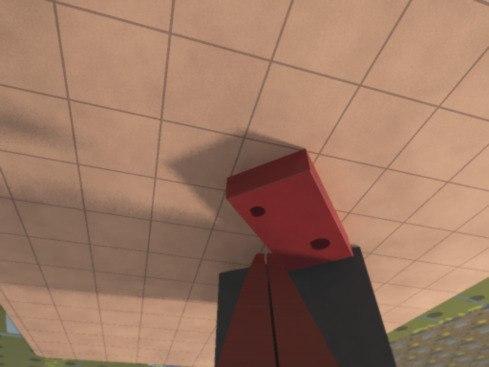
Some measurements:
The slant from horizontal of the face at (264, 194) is 0°.
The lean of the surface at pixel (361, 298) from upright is 0°.
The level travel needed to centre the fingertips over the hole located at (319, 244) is 5.2 centimeters.
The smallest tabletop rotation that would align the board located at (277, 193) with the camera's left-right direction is 63°.
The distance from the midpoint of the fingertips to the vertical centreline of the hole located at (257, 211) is 0.4 centimeters.
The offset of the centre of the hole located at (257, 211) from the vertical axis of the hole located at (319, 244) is 5.2 centimeters.
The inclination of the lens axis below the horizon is 43°.
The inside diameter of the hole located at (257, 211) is 0.9 centimeters.
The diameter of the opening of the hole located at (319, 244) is 1.3 centimeters.
